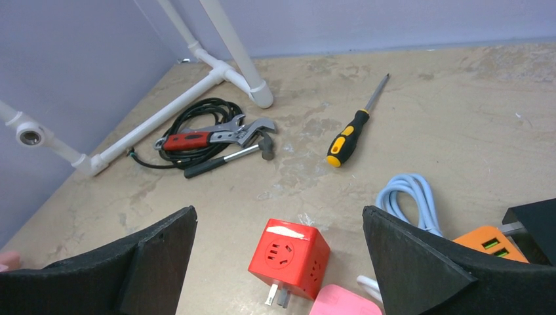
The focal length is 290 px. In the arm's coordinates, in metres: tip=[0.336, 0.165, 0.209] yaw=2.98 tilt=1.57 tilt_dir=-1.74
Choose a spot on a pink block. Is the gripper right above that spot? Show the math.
Pink block: pixel (336, 301)
Where the gripper would land: (353, 312)
Offset right in the picture: about -0.012 m
Offset up in the picture: about 0.007 m
Picture right, in the arm's axes = (cos(yaw), sin(yaw)) = (cos(2.98), sin(2.98)) = (-0.987, 0.161)
Picture up, in the arm's axes = (-sin(yaw), cos(yaw)) = (-0.161, -0.987)
Move = offset right * picture right + offset up * picture up = -0.012 * (-0.987, 0.161) + 0.007 * (-0.161, -0.987) = (0.011, -0.009) m
Target = tip + move = (0.336, 0.165) + (0.011, -0.009) = (0.347, 0.156) m
Length of the move = sqrt(0.011^2 + (-0.009)^2) = 0.014 m
Lined up (within 0.02 m)? 0.014 < 0.02, so yes
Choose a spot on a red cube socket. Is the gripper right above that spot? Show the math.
Red cube socket: pixel (288, 264)
Where the gripper would land: (353, 312)
Offset right in the picture: about -0.045 m
Offset up in the picture: about 0.032 m
Picture right, in the arm's axes = (cos(yaw), sin(yaw)) = (cos(2.98), sin(2.98)) = (-0.987, 0.161)
Picture up, in the arm's axes = (-sin(yaw), cos(yaw)) = (-0.161, -0.987)
Move = offset right * picture right + offset up * picture up = -0.045 * (-0.987, 0.161) + 0.032 * (-0.161, -0.987) = (0.039, -0.039) m
Target = tip + move = (0.336, 0.165) + (0.039, -0.039) = (0.375, 0.126) m
Length of the move = sqrt(0.039^2 + (-0.039)^2) = 0.055 m
Lined up (within 0.02 m)? 0.055 >= 0.02, so no
